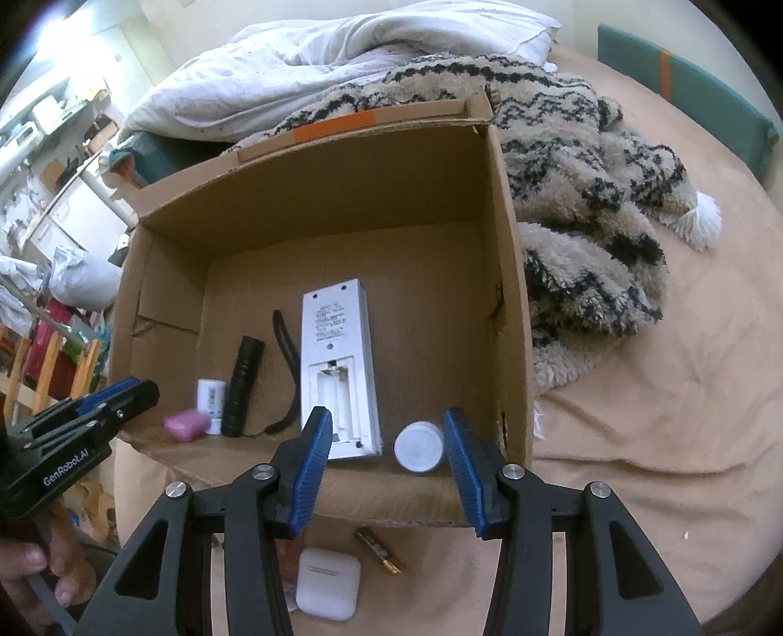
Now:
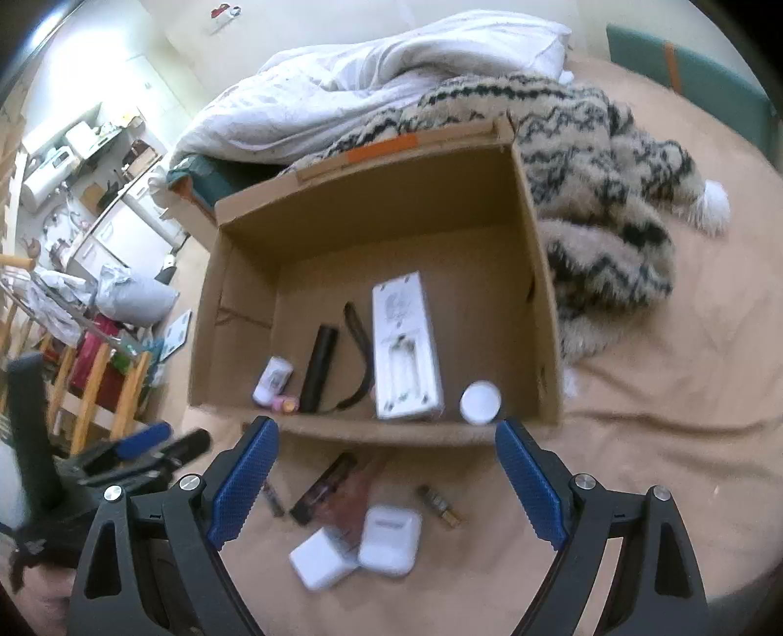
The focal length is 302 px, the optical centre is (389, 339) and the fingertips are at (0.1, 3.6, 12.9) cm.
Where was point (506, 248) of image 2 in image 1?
[472, 251]
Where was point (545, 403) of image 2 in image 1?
[505, 445]
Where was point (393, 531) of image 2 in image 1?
[330, 578]
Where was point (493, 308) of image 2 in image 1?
[448, 326]
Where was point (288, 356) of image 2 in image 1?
[214, 368]
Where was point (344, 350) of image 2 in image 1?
[273, 365]
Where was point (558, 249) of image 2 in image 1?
[534, 259]
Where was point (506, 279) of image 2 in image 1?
[467, 290]
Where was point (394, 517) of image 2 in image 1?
[330, 563]
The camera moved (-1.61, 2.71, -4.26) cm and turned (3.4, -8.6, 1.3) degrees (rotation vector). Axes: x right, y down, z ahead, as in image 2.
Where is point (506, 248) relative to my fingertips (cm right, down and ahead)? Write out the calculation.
Same point in image 1: (472, 251)
Lens distortion: too large to triangulate
Depth ≈ 24.7 cm
Right of the camera ≈ 10.5 cm
Down from the camera ≈ -8.1 cm
Offset = (right, down, depth) − fingertips = (10.5, -8.1, 24.7) − (0.1, 3.6, 12.9) = (10.4, -11.7, 11.8) cm
Between the fingers? no
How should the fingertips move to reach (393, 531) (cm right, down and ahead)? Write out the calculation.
Same point in image 1: (330, 578)
Lens distortion: too large to triangulate
Depth ≈ 18.3 cm
Right of the camera ≈ 0.3 cm
Down from the camera ≈ 13.7 cm
Offset = (right, down, depth) − fingertips = (0.3, 13.7, 18.3) − (0.1, 3.6, 12.9) = (0.2, 10.1, 5.4) cm
Between the fingers? no
